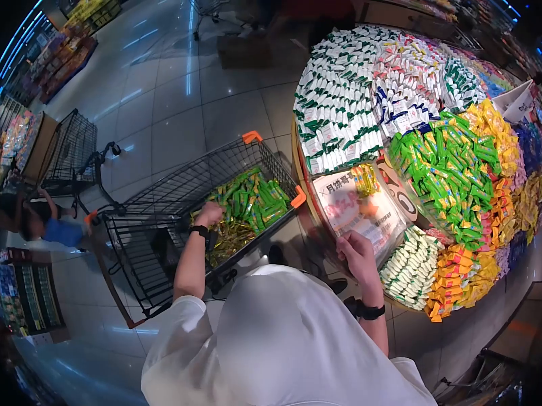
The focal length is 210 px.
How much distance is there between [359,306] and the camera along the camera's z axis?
417mm

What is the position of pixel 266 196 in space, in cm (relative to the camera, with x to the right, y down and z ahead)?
(-2.2, -3.3, 106.0)

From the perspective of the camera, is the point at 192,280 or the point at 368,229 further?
the point at 368,229

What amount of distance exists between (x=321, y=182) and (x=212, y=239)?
45.2cm

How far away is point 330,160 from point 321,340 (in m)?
0.574

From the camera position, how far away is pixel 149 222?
149.8 centimetres

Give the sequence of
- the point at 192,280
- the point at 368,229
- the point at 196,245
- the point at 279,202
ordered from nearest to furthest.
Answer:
the point at 192,280
the point at 196,245
the point at 368,229
the point at 279,202

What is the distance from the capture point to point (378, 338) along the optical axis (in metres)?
0.373

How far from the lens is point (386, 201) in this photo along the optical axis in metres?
0.751

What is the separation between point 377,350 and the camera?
257mm

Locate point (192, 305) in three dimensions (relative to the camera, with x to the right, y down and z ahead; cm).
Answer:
(-14.6, 19.1, 33.6)

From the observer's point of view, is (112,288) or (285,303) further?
(112,288)

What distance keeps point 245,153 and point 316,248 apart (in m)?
0.868

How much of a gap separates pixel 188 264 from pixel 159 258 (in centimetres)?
47.0

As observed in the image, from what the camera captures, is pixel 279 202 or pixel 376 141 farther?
pixel 279 202

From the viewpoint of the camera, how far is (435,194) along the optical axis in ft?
1.680

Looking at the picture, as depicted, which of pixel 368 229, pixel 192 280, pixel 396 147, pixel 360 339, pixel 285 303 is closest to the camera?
pixel 360 339

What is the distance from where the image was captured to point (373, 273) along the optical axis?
0.400 metres

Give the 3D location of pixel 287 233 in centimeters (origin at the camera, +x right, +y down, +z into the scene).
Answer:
(12.1, 22.3, 153.3)

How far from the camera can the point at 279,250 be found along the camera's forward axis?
1.459m

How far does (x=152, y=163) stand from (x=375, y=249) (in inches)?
71.15

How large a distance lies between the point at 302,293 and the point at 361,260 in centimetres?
14.5

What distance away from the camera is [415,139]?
552 millimetres
